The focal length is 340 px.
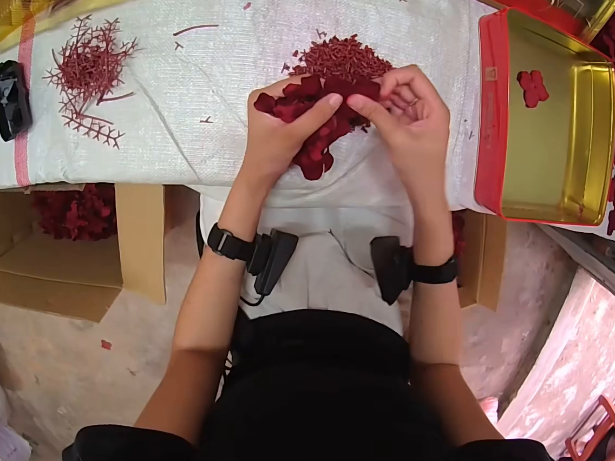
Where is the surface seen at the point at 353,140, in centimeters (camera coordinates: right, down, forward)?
(5.3, -10.3, 37.1)

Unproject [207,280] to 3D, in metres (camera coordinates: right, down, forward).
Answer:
(-0.104, 0.051, 0.333)

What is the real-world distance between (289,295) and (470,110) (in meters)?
0.324

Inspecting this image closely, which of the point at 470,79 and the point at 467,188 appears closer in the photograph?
the point at 470,79

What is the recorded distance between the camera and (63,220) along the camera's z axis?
0.793 meters

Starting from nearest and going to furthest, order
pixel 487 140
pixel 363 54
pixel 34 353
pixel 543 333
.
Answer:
pixel 363 54
pixel 487 140
pixel 34 353
pixel 543 333

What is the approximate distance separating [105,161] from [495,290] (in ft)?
2.865

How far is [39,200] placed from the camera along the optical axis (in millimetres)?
856

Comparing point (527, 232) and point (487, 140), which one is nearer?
point (487, 140)

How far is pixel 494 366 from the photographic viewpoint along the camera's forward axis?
138.2 cm

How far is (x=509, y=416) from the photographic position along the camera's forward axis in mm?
1495

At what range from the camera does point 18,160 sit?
0.322 m

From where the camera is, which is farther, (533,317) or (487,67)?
(533,317)

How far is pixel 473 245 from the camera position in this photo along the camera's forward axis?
806mm

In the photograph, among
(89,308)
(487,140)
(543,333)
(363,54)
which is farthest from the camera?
(543,333)

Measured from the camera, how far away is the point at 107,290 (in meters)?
0.631

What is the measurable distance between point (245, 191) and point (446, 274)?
221 millimetres

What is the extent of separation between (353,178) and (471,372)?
4.808 feet

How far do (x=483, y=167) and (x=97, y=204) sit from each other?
90.1 cm

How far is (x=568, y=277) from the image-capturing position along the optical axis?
1.173m

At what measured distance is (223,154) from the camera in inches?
14.17

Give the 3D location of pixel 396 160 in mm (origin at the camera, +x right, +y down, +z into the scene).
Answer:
(78, -63, 283)

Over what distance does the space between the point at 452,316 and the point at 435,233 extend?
0.108 m
